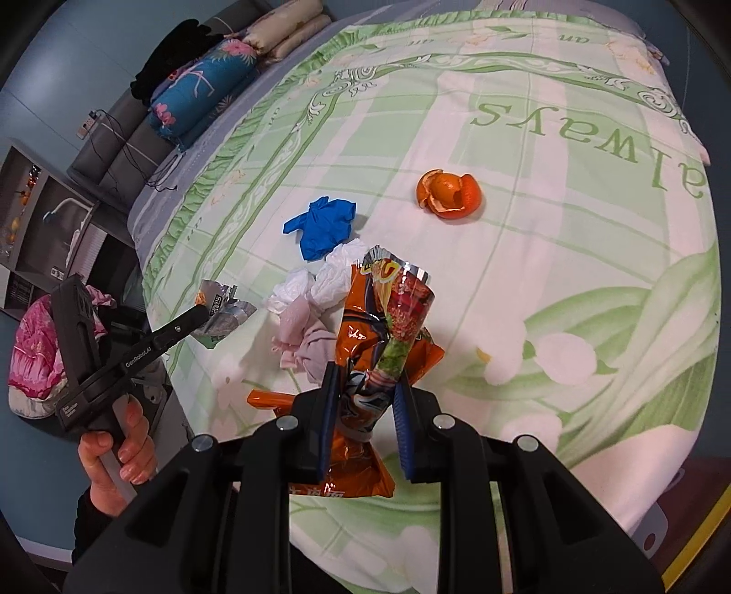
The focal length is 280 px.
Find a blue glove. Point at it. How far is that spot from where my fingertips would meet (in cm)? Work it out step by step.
Where the fingertips would meet: at (367, 374), depth ≈ 12.9 cm
Blue glove: at (322, 224), depth ≈ 30.3 cm
Ahead = object depth - fingertip depth = 30.3 - 12.9 = 17.4 cm
Right of the fingertips ≈ -4.8 cm
Down from the fingertips ≈ -11.7 cm
Straight-line distance = sqrt(ahead^2 + right^2 + down^2) = sqrt(17.4^2 + (-4.8)^2 + (-11.7)^2) = 21.5 cm
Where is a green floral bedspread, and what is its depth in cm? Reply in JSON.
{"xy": [548, 274], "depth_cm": 19.7}
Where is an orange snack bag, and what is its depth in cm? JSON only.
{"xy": [379, 329], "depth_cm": 11.2}
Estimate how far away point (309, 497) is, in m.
0.209
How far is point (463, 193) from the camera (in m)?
0.238
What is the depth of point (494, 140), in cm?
26.8
